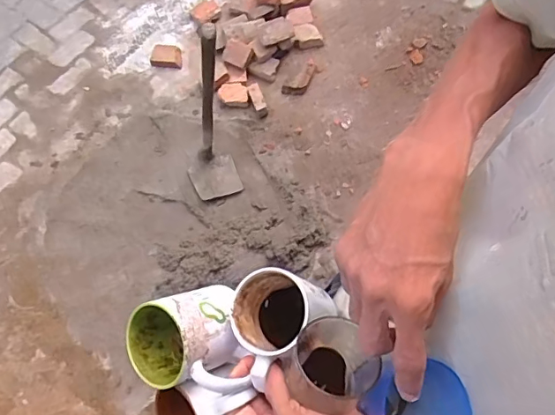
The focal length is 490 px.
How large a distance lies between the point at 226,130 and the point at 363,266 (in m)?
1.640

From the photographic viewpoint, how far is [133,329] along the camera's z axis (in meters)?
0.486

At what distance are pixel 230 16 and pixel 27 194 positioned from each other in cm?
108.1

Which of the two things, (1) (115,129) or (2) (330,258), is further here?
(1) (115,129)

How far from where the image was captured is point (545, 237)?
0.921 ft

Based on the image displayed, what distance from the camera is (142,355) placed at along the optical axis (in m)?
0.488

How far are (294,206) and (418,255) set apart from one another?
4.790ft

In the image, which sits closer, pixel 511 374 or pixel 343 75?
pixel 511 374

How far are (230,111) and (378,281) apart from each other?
5.524ft

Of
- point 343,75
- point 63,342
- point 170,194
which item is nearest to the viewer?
point 63,342

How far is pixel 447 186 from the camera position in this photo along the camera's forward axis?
0.349 m

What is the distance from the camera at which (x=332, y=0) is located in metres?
2.188

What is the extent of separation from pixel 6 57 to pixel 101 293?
3.814ft

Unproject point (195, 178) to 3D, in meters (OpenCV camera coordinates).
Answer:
(-0.307, -0.109, 1.847)

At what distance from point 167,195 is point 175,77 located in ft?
1.838

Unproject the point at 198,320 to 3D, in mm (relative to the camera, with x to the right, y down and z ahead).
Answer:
(-74, 105, 458)

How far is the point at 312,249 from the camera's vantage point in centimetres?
173.1

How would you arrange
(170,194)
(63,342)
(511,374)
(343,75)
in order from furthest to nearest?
(343,75), (170,194), (63,342), (511,374)

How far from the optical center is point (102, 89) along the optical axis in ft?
6.695

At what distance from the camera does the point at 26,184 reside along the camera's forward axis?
6.091 ft

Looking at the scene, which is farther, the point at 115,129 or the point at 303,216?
the point at 115,129

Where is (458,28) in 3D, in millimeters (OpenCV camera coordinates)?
(763, -756, 2081)

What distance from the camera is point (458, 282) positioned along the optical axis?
0.370 m
